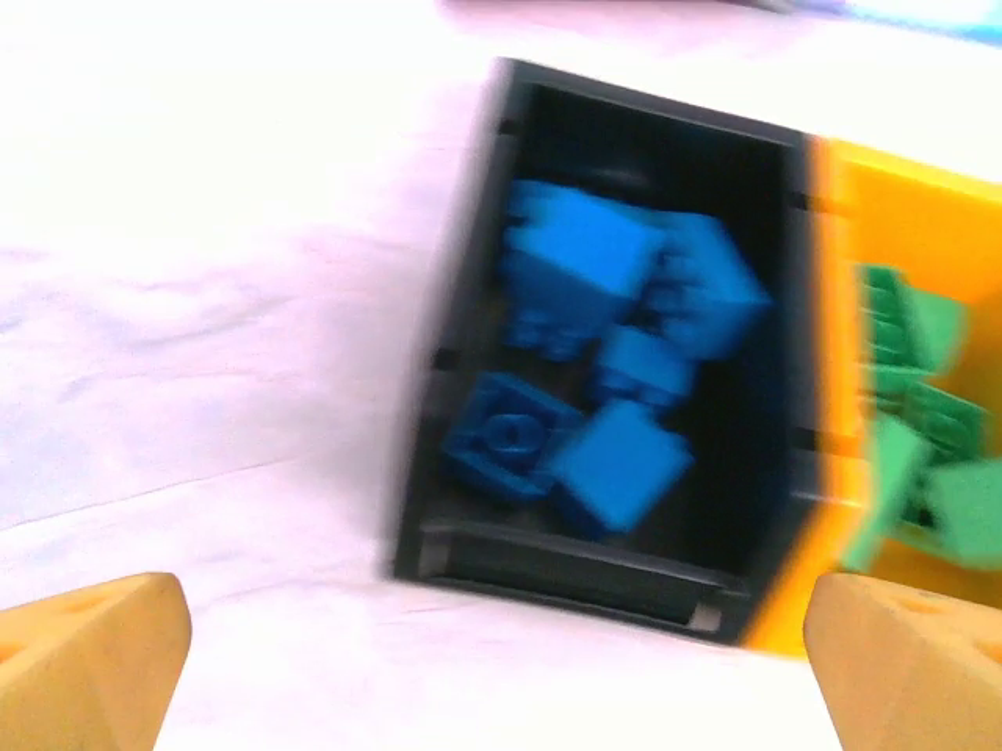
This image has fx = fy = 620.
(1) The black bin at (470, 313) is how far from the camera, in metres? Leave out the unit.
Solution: 0.180
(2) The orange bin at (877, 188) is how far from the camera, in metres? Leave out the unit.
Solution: 0.231
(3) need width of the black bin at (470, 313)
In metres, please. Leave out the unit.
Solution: 0.115
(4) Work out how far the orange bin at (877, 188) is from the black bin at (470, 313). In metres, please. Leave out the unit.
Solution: 0.170
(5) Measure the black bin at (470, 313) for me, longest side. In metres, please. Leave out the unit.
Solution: 0.182
